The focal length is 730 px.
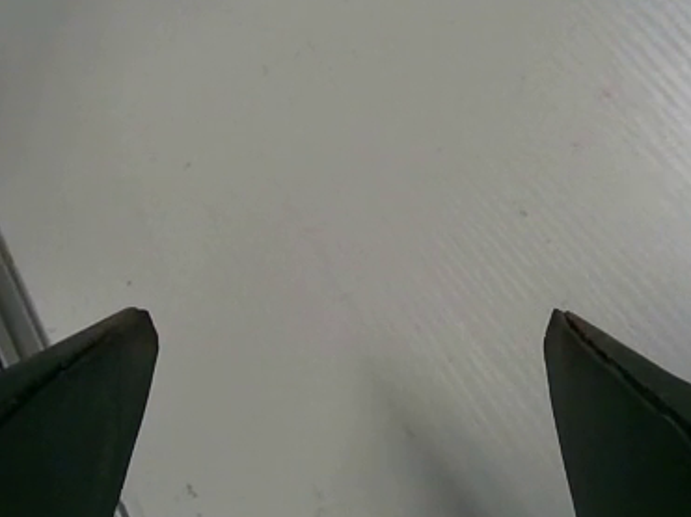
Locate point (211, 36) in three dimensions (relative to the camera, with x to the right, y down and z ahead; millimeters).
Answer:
(-66, -111, 365)

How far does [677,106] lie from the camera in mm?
245

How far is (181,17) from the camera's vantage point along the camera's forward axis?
37.7 centimetres

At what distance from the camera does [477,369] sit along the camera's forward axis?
276 millimetres

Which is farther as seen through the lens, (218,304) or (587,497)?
(218,304)

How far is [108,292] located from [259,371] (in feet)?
0.355

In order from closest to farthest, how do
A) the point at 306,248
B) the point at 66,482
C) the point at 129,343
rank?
the point at 66,482 → the point at 129,343 → the point at 306,248

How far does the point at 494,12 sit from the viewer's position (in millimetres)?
285

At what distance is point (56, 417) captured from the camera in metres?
0.107

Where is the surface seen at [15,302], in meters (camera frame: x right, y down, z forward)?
(-0.192, 0.025, 0.433)

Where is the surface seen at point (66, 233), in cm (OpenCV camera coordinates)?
(-15.5, -1.4, 41.2)

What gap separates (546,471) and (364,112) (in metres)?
0.163

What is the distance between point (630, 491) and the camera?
100mm

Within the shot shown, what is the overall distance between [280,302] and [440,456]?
0.099m

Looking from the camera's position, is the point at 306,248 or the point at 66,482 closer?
the point at 66,482

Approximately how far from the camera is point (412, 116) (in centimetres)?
30.1

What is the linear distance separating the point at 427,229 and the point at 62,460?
202 millimetres

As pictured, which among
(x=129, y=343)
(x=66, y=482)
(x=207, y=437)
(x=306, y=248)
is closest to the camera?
(x=66, y=482)

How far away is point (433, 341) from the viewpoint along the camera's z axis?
287mm

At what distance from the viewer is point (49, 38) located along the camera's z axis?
43.5 centimetres

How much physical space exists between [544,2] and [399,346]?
0.146 m

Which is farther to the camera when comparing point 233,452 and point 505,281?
point 233,452
